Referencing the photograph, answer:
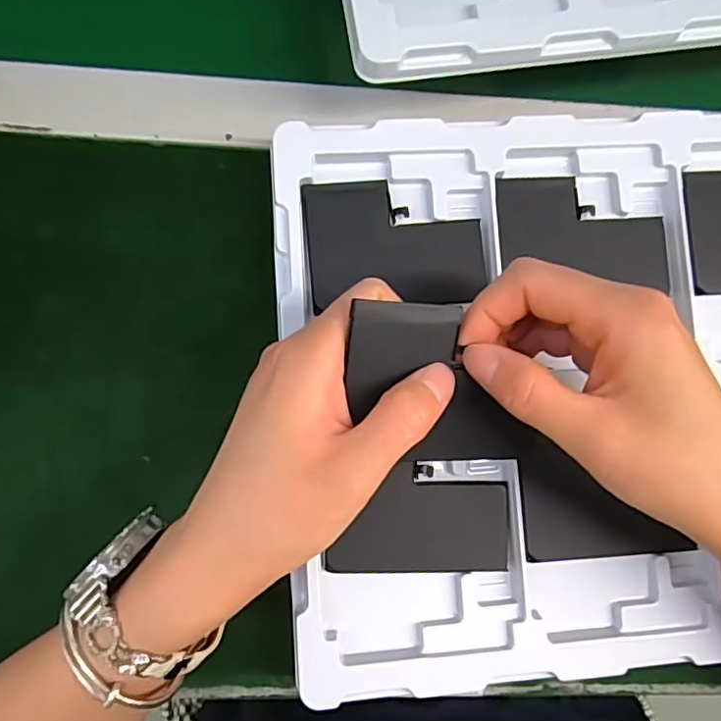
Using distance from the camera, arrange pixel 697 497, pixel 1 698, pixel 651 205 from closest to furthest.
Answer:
pixel 697 497 → pixel 1 698 → pixel 651 205

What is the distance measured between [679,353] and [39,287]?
31.2 centimetres

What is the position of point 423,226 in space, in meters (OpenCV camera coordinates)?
(0.033, -0.070, 0.296)

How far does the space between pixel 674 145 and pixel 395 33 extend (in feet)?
0.52

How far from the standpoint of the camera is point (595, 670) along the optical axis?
0.28 meters

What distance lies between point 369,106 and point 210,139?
9.3 centimetres

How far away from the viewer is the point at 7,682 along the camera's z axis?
0.26 metres

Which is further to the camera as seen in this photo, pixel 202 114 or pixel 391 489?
pixel 202 114

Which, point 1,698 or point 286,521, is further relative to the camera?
point 1,698

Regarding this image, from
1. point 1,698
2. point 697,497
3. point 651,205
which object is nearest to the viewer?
point 697,497

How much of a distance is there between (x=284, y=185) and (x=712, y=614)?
0.30 metres

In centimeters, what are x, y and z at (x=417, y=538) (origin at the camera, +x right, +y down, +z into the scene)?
(2.8, 8.7, 28.4)

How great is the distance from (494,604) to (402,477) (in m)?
0.08

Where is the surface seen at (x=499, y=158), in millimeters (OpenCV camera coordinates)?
(72, -104, 292)

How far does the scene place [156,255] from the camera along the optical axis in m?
0.33

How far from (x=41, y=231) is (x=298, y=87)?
16.4cm

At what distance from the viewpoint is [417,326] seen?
21.7 cm

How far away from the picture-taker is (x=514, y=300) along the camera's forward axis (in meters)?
0.21

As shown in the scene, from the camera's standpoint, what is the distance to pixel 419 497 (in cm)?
28.5

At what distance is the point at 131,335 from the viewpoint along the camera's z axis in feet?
1.05

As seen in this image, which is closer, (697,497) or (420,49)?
(697,497)

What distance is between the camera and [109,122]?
1.057 feet

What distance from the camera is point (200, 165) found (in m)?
0.33
